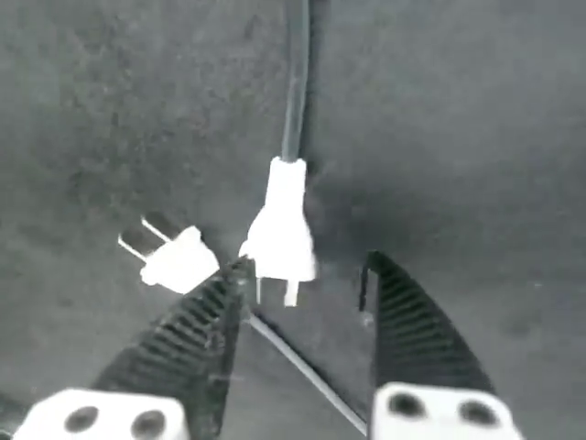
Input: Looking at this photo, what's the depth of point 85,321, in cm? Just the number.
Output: 18.5
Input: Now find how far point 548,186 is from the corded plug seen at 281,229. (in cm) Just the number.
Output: 7.8
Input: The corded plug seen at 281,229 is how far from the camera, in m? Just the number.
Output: 0.124
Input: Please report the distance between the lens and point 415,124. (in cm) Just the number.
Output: 11.3
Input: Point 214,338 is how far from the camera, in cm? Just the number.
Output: 9.7
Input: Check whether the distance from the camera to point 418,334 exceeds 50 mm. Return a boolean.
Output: true
